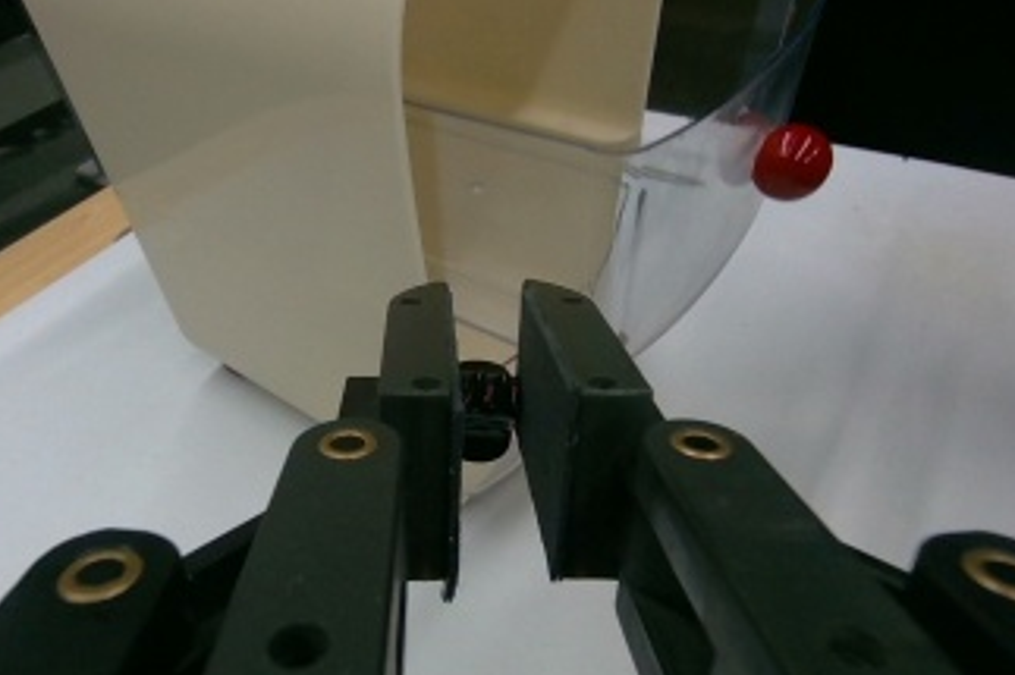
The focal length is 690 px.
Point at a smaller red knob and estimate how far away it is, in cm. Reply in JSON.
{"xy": [796, 158], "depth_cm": 15.3}
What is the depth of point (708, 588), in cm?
6.1
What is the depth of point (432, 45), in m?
0.268
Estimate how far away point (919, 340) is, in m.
0.297
